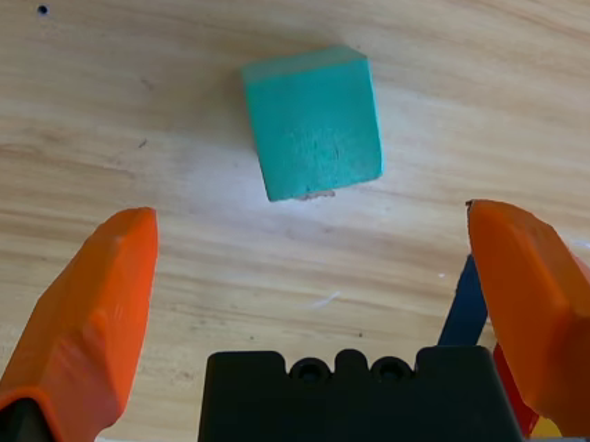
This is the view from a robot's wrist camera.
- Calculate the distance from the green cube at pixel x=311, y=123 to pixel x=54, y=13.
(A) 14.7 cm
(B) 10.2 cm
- B
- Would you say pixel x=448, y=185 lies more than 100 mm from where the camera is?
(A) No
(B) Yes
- B
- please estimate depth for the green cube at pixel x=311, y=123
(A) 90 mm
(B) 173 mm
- B
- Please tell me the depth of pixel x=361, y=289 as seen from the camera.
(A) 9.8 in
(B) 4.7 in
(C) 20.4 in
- A
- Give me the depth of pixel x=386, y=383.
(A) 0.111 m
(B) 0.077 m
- B
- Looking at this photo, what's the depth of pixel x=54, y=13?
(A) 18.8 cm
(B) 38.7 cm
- A
